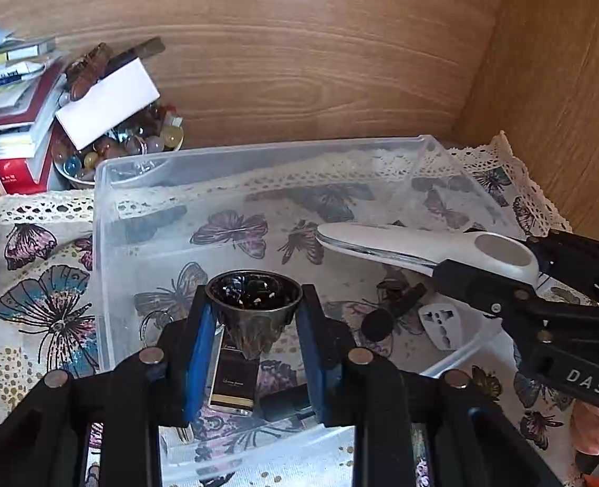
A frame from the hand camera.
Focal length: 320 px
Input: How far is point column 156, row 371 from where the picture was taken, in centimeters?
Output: Around 7.1 cm.
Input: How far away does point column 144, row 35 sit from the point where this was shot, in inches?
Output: 8.1 in or so.
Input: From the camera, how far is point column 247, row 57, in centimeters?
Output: Roughly 26.1 cm.
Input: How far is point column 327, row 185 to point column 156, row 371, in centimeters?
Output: I get 24.3 cm.
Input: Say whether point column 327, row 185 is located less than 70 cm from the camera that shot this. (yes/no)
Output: yes
